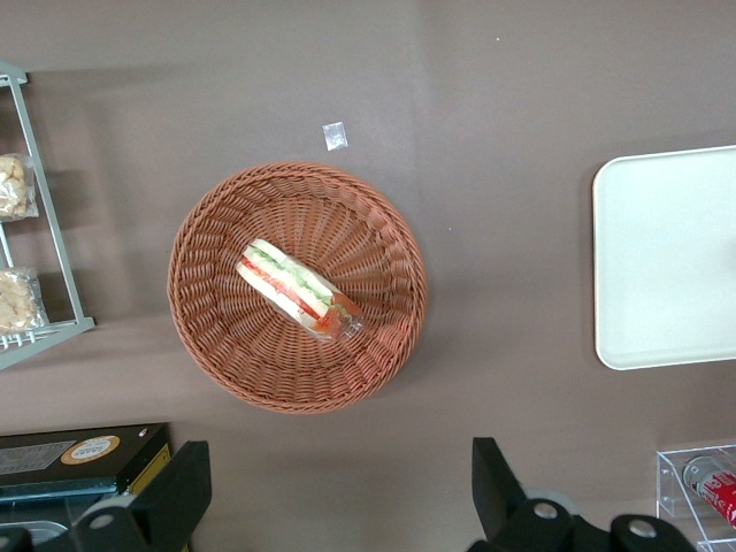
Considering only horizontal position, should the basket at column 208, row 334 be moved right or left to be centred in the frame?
right
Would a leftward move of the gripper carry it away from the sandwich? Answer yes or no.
no
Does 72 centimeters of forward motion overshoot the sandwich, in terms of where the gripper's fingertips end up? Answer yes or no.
yes
